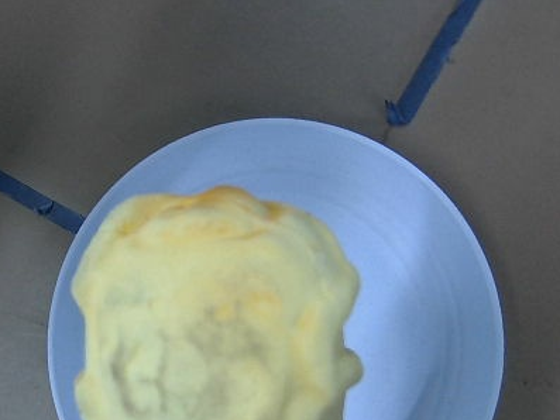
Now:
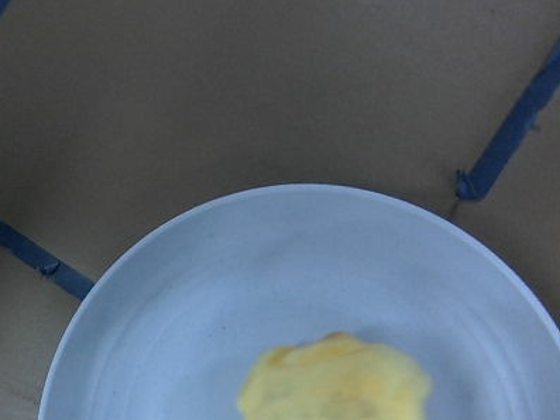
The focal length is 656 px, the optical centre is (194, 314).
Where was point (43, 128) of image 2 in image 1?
[29, 85]
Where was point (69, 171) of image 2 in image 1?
[56, 121]
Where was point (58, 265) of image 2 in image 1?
[52, 205]
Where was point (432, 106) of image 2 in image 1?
[364, 47]
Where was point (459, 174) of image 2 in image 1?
[388, 103]
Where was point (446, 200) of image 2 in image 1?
[379, 127]
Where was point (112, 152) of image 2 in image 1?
[92, 103]
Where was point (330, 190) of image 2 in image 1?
[281, 123]
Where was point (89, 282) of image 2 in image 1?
[81, 217]
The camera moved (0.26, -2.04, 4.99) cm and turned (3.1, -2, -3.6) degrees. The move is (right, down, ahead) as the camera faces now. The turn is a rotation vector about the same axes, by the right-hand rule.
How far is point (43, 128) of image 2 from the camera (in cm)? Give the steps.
Same point in image 1: (29, 85)
Lens distortion: small
Corrected for the turn = (29, 85) rotated by (-3.1, 2, 3.6) degrees = (69, 117)
Parallax in x = 69 − 43 = 26 px
Pixels from centre = 69 − 194 = -125 px
Depth = (focal length × move right − pixels from centre × move ahead) / parallax = (656 × 0.26 − (-125) × 4.99) / 26 = (170.56 − (-623.75)) / 26 = 794.31 / 26 = 30.6 cm
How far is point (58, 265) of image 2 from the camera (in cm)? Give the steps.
Same point in image 1: (52, 205)
Lens distortion: small
Corrected for the turn = (52, 205) rotated by (-3.1, 2, 3.6) degrees = (83, 234)
Parallax in y = 234 − 265 = -31 px
Pixels from centre = 234 − 314 = -80 px
Depth = (focal length × move down − pixels from centre × move ahead) / parallax = (656 × (-2.04) − (-80) × 4.99) / (-31) = (-1338.24 − (-399.2)) / (-31) = -939.04 / (-31) = 30.3 cm
